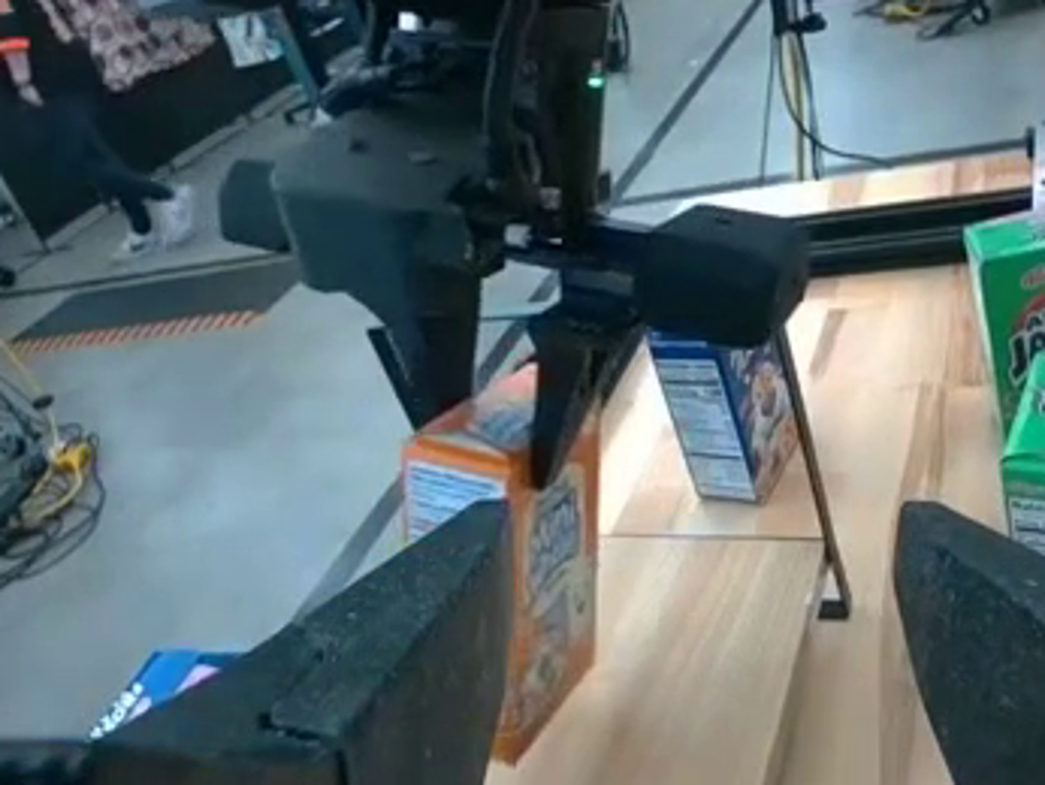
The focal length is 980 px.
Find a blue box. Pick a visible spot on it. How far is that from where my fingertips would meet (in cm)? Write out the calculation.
Where the fingertips would meet: at (709, 542), depth ≈ 11.0 cm
Blue box: at (726, 390), depth ≈ 51.1 cm
Ahead = object depth - fingertip depth = 51.1 - 11.0 = 40.1 cm
Right of the fingertips ≈ 4.6 cm
Down from the fingertips ≈ -0.9 cm
Straight-line distance = √(ahead² + right² + down²) = √(40.1² + 4.6² + (-0.9)²) = 40.4 cm
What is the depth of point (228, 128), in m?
5.663
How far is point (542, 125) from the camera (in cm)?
27.4
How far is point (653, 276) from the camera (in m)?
0.269
